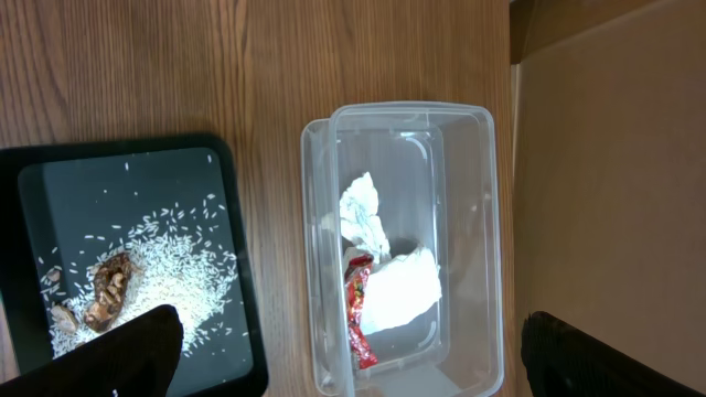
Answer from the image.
Q1. how much distance between gripper fingers and the black tray at (55,189)
(Unit: cm) No need to be exact. Reply in plain English.
A1. Right now, the black tray at (55,189) is 35 centimeters from the gripper tips.

Q2. how much distance between gripper fingers and the red wrapper at (361,264)
(Unit: cm) No need to be exact. Reply in plain English.
A2. Right now, the red wrapper at (361,264) is 28 centimeters from the gripper tips.

